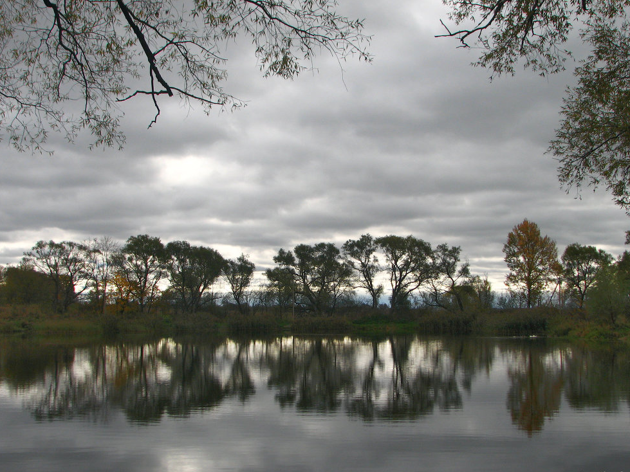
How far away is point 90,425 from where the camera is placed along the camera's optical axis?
863 cm

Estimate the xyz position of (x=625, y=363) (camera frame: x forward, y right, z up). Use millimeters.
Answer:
(17046, 10859, -4468)

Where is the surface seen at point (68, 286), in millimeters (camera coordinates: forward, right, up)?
(51324, -25581, -5265)

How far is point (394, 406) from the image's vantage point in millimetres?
10210

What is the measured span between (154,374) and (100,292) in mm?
39929

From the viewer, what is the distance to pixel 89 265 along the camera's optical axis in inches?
2021

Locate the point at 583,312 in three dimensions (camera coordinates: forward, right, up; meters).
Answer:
(38.23, 20.98, -5.97)

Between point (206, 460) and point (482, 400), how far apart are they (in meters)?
6.49

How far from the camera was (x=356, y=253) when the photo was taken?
5541cm

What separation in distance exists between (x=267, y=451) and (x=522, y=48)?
7.85m

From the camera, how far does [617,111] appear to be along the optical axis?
9.99 meters

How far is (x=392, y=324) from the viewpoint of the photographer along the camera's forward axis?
49046mm

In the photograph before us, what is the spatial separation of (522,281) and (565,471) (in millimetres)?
42952

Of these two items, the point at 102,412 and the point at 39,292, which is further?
the point at 39,292

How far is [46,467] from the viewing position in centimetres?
642

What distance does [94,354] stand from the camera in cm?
2176

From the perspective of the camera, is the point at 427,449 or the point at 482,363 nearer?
the point at 427,449

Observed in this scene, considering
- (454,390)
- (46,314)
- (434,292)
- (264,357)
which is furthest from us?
(434,292)

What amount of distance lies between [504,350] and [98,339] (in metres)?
25.8

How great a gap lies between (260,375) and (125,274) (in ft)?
138

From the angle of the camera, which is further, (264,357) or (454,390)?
(264,357)

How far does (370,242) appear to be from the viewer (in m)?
55.1

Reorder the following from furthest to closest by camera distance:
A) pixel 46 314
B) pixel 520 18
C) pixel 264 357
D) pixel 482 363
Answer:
pixel 46 314, pixel 264 357, pixel 482 363, pixel 520 18
